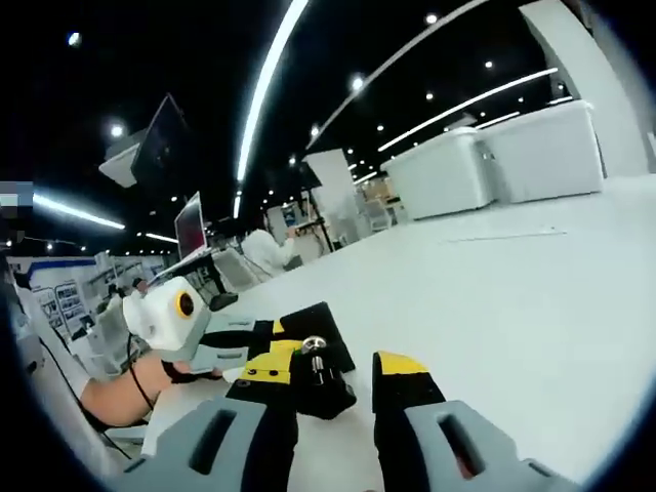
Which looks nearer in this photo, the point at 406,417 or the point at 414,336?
the point at 406,417

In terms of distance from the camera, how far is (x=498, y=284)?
0.190 meters

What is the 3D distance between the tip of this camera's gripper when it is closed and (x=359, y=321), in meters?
0.124

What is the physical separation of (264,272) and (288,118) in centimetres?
299.7

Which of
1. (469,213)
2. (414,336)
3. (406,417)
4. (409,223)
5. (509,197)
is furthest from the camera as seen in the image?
(409,223)

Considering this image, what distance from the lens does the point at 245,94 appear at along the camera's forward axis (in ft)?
7.104

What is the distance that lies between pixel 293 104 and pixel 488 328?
12.194 feet

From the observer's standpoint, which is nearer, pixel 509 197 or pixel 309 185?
pixel 509 197

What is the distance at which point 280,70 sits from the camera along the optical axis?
2.042 metres

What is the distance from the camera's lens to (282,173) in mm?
2000

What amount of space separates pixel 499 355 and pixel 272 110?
3717mm

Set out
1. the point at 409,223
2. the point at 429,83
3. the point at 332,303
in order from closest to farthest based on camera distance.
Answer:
the point at 332,303 < the point at 409,223 < the point at 429,83

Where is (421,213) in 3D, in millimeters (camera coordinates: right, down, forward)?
(338, -136, 829)

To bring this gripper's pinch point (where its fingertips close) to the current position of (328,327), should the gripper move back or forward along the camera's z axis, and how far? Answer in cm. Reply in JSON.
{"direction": "forward", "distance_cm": 7.2}

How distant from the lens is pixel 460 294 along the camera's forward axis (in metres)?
0.211

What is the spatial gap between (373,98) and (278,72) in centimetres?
206.8

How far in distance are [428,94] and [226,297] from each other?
16.175 ft

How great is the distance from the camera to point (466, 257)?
0.976 feet

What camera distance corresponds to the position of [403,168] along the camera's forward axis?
784mm

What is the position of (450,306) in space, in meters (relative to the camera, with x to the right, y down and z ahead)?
(0.117, 0.062, 0.199)

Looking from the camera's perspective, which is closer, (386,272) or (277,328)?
(277,328)

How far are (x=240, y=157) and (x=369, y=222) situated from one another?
8.595ft

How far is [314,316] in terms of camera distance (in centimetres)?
19.6

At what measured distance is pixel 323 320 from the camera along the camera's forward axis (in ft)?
0.650

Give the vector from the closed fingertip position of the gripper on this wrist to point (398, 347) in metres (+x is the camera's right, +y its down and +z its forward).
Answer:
(0.042, 0.034, 0.045)

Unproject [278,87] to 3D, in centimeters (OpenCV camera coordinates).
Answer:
(-85.6, -226.8, 237.3)

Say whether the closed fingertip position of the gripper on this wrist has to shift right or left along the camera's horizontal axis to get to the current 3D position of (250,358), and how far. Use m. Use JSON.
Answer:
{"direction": "left", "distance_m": 0.090}
